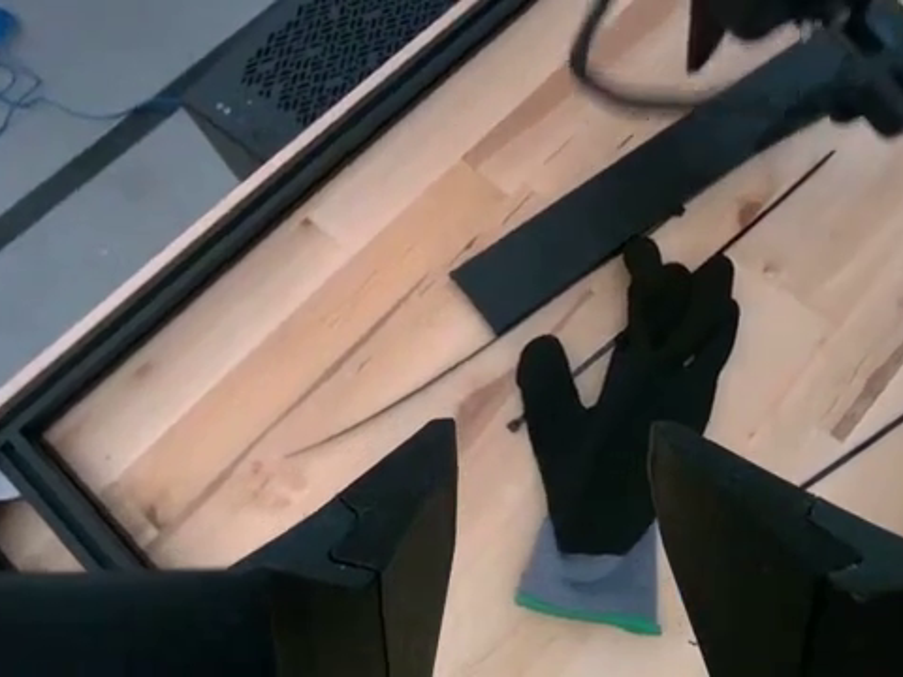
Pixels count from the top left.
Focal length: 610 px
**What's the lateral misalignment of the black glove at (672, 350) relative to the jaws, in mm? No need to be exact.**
89 millimetres to the right

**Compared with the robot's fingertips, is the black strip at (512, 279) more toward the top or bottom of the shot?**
top

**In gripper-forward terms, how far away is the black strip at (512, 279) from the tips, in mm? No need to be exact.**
roughly 288 millimetres

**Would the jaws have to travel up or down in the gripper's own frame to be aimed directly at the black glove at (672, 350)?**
down

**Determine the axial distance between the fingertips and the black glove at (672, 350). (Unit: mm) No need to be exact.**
roughly 245 millimetres

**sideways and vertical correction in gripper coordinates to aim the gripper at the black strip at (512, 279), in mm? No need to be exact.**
6 millimetres to the left / 39 millimetres down

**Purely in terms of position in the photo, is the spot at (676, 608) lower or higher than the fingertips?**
lower

